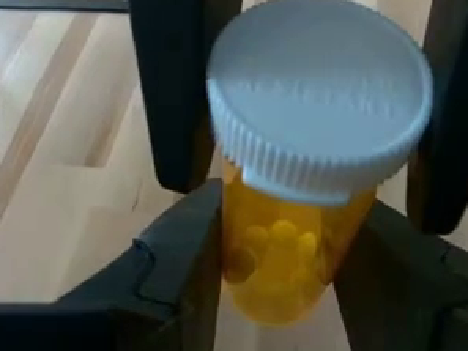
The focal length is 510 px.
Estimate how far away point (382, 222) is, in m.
0.083
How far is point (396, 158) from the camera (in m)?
0.061
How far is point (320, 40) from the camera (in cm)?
6.9
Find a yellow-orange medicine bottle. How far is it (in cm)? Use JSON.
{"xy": [319, 85], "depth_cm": 6.5}
